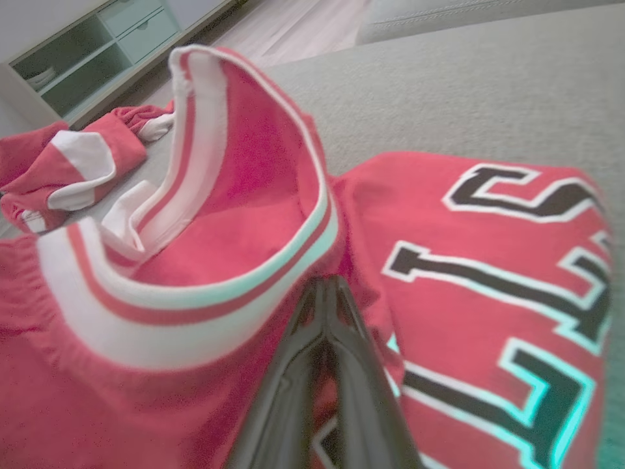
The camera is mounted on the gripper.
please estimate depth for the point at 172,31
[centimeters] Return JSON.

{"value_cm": 212.7}

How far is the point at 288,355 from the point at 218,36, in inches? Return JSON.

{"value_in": 114.6}

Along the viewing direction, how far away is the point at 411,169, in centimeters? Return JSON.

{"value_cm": 11.9}

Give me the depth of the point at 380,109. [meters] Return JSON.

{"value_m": 0.216}

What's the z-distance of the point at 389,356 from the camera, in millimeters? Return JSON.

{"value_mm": 82}

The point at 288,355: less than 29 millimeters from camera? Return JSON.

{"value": false}

